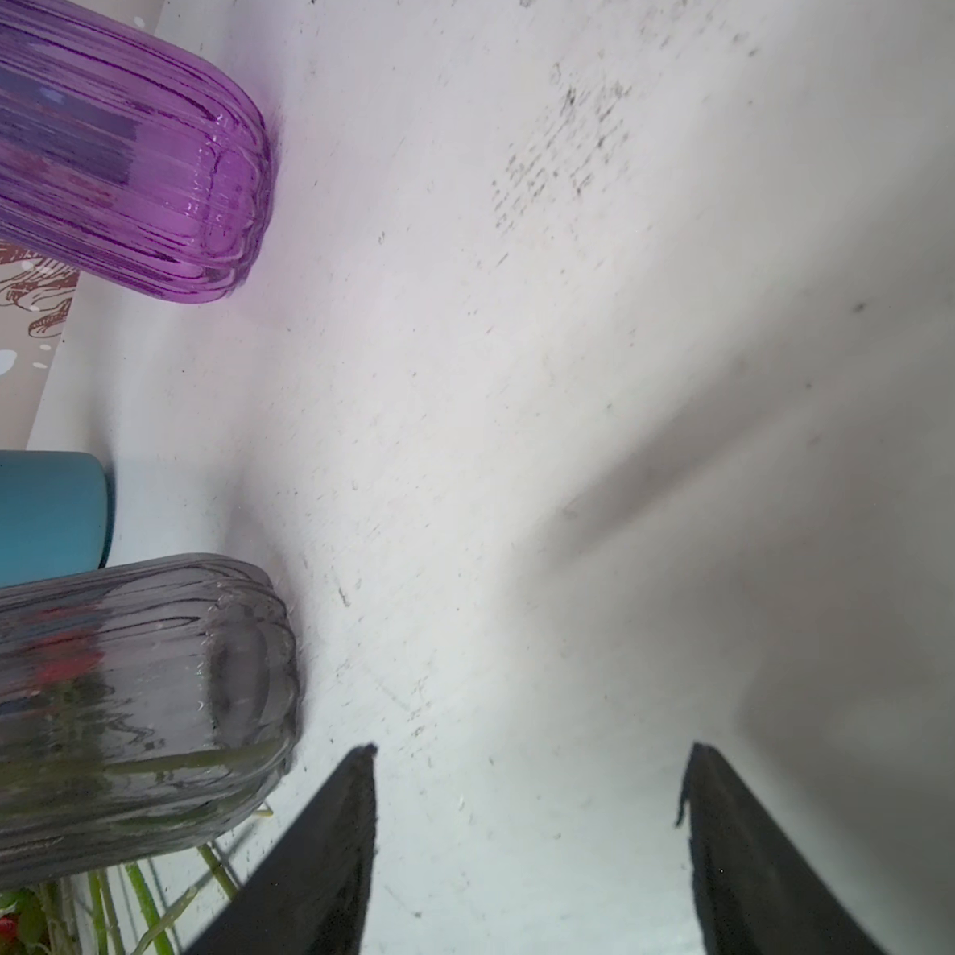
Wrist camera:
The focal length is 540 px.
(1) hmm, the vase at 13,700... left of my hand or right?
Solution: left
(2) Give me the depth of the vase at 13,700.
Solution: 17.0 cm
